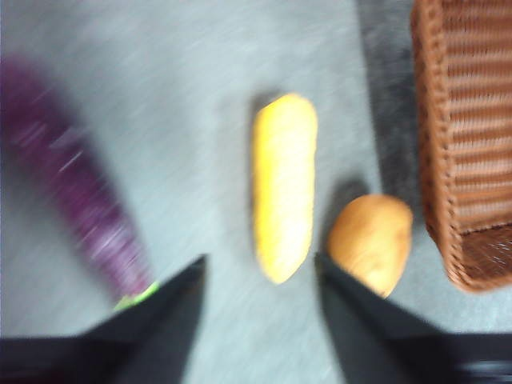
[request] If the picture were mirrored vertically, on which side of the potato at <369, 244> would the purple eggplant at <42, 138> show up, right or left?
[reply] left
[request] Suppose the purple eggplant at <42, 138> is slid to the left in the camera's view while the gripper stays still. Relative to the gripper, is the purple eggplant at <42, 138> moving away from it or toward it?
[reply] away from it
[request] Which vertical rule-of-thirds line is the basket at <461, 38> nearer to: left or right?
[reply] right
[request] Would the right arm have the shorter reach to the basket at <461, 38>, if arms stood at the photo's left and right edges?
[reply] yes
